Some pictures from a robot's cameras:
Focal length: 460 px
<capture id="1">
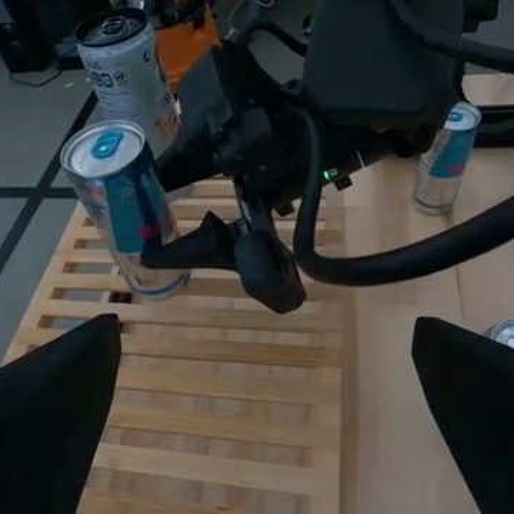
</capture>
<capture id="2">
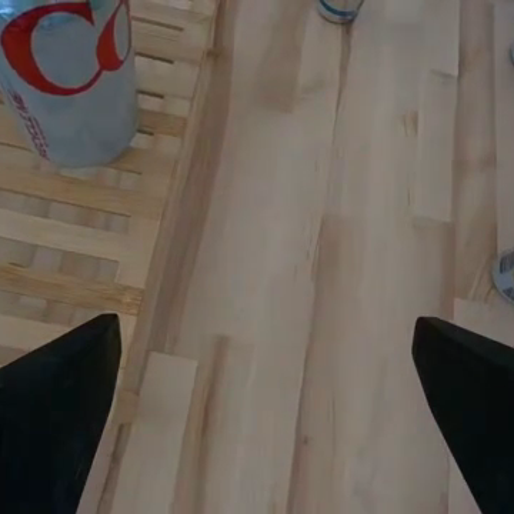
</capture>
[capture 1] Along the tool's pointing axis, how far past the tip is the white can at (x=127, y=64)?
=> 25.3 cm.
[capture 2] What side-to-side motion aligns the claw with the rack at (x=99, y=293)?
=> Left 8.2 cm.
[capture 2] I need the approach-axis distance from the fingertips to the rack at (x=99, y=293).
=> 12.2 cm.
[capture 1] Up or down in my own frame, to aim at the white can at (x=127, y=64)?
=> Up.
